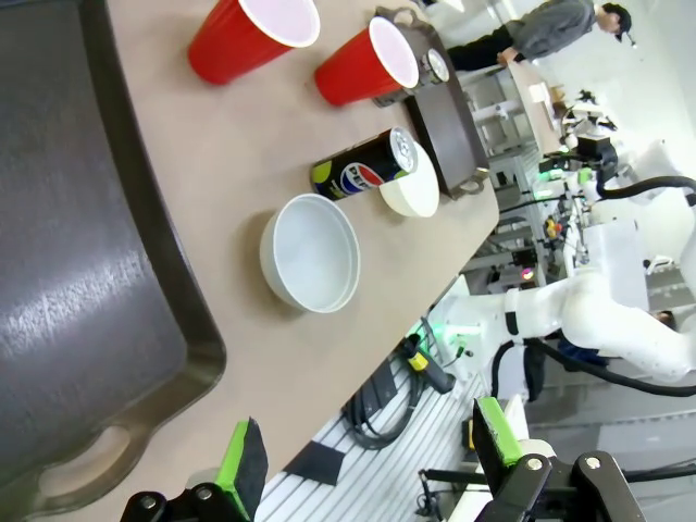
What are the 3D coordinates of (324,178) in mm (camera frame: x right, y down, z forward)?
(-17, -103, 440)

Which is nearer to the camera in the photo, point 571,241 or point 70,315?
point 70,315

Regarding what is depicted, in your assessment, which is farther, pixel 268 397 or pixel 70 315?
pixel 268 397

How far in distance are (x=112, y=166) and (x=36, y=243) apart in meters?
0.09

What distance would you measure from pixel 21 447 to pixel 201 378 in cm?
15.9

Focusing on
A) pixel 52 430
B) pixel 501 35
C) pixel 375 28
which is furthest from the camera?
pixel 501 35

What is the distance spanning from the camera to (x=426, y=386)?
33.76 inches

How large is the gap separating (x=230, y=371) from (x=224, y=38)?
11.79 inches

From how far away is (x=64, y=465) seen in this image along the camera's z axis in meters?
0.21

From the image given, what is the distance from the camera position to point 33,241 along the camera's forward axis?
8.63 inches

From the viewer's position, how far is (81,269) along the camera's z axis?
0.25 meters

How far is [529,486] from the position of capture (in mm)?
77

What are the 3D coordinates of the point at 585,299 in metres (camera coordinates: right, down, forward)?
(0.497, 0.061, 0.689)

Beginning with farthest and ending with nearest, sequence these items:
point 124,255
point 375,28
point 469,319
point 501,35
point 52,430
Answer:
point 501,35, point 469,319, point 375,28, point 124,255, point 52,430

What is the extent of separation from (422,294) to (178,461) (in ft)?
1.44

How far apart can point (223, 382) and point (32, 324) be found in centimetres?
17.9

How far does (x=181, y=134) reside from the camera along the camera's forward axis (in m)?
0.34

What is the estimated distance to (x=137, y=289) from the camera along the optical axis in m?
0.29

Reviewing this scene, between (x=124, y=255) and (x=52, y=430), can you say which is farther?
(x=124, y=255)

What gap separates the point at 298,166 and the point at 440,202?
0.35m

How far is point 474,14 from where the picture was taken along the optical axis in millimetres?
2877

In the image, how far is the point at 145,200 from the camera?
0.929ft

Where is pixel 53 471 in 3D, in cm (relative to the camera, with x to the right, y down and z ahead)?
(-20.5, 14.5, 20.3)
